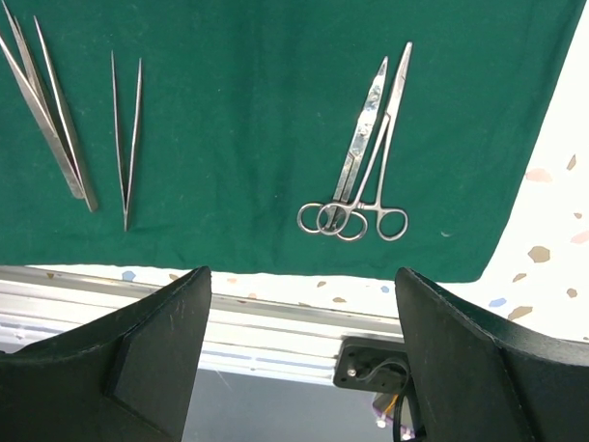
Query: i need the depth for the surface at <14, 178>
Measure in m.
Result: ~0.291 m
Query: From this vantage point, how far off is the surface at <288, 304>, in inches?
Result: ~13.8 in
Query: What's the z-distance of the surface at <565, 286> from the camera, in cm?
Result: ~31.5 cm
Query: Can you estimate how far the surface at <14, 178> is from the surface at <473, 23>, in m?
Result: ~0.334 m
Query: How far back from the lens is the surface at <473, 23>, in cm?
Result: ~21.5 cm
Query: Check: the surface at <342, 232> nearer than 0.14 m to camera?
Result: no
